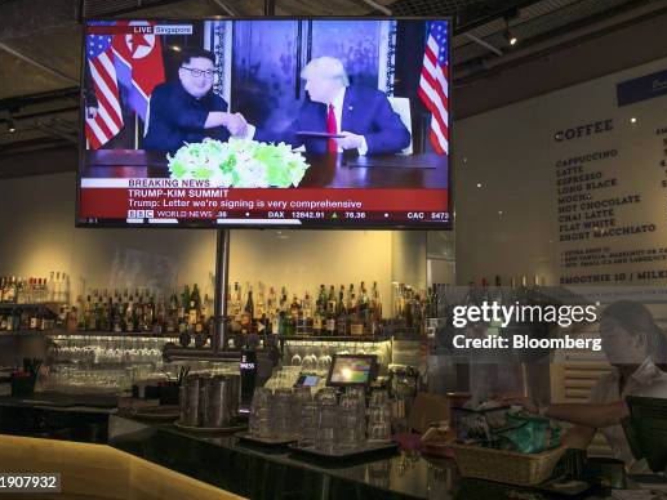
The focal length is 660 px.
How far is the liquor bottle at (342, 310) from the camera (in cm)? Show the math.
Endpoints: (342, 285), (342, 335)
Real size: about 34.0 cm
Apparent size = 335 - 285 = 50 px
Depth = focal length * real size / apparent size = 660 * 34.0 / 50 = 448.8 cm
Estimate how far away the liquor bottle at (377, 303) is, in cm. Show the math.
Endpoints: (375, 281), (377, 321)
Real size: about 27.3 cm
Apparent size = sqrt((377 - 375)^2 + (321 - 281)^2) = 40 px
Depth = focal length * real size / apparent size = 660 * 27.3 / 40 = 450.4 cm
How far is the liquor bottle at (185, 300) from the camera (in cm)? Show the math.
Endpoints: (184, 285), (186, 319)
Real size: about 26.4 cm
Apparent size = sqrt((186 - 184)^2 + (319 - 285)^2) = 34 px
Depth = focal length * real size / apparent size = 660 * 26.4 / 34 = 512.5 cm
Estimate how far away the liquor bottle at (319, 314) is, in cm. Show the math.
Endpoints: (320, 298), (318, 335)
Real size: about 25.9 cm
Apparent size = sqrt((320 - 318)^2 + (335 - 298)^2) = 37 px
Depth = focal length * real size / apparent size = 660 * 25.9 / 37 = 462.0 cm
